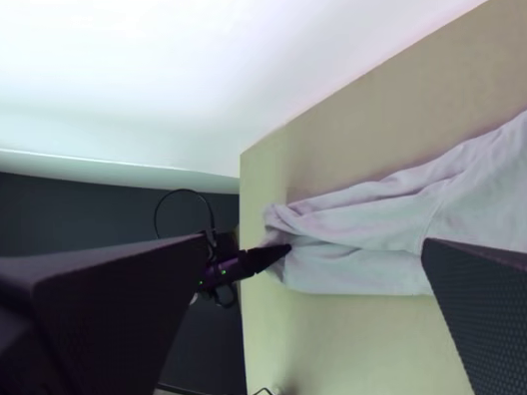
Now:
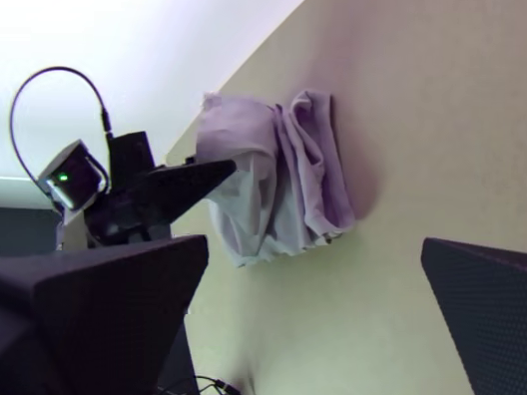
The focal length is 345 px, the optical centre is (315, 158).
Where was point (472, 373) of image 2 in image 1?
on the gripper
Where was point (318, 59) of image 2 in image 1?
[432, 114]
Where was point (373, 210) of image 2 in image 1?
hidden
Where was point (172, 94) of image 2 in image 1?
[257, 105]
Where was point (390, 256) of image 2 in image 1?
hidden
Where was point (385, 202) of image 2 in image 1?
hidden
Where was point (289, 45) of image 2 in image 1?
[398, 87]
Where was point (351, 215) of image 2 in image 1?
hidden
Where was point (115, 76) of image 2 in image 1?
[199, 85]
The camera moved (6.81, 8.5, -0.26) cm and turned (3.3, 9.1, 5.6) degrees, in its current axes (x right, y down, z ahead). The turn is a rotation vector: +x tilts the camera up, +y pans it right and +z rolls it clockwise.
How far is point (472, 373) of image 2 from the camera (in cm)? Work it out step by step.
Match in image 1: it moves with the camera, so can't triangulate
Estimated depth ≈ 7.2 cm
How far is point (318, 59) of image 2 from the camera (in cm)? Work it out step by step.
Match in image 1: (432, 114)
Lens distortion: too large to triangulate
Estimated depth ≈ 42.1 cm
